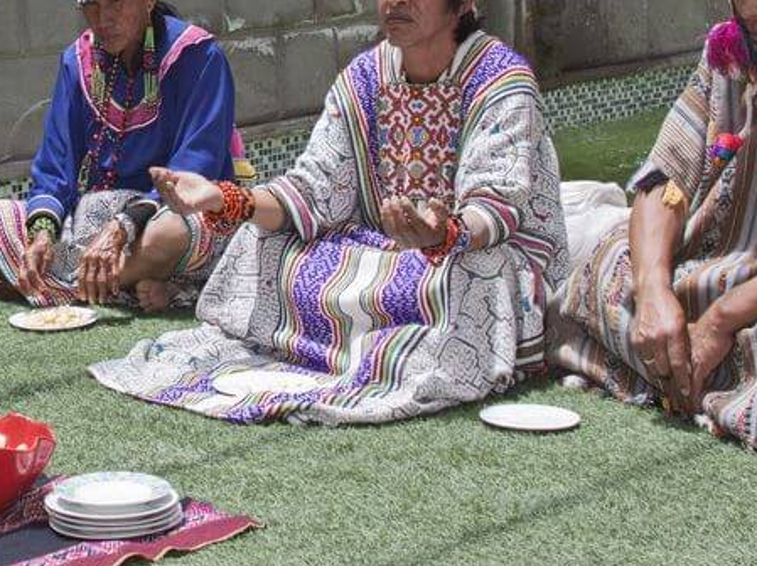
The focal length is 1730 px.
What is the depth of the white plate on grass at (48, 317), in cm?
495.3
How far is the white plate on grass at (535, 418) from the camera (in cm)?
389.3
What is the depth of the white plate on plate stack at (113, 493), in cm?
325.2
